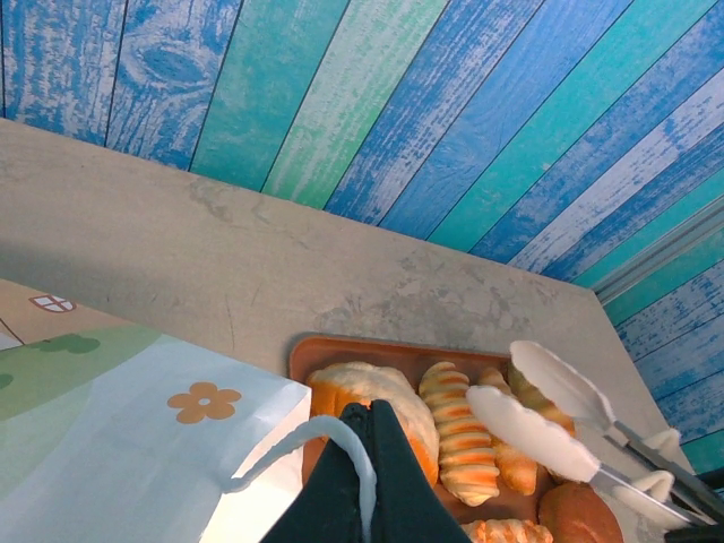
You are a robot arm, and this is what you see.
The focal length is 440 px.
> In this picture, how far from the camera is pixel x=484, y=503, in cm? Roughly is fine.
It's about 45 cm away.
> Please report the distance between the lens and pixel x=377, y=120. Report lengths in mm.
The depth is 552 mm.
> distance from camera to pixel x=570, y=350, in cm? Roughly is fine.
Somewhere near 72 cm.
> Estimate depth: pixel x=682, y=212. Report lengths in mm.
Close to 788 mm.
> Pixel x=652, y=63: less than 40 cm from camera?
no
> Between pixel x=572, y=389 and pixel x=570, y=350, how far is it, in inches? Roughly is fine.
It comes to 17 in.
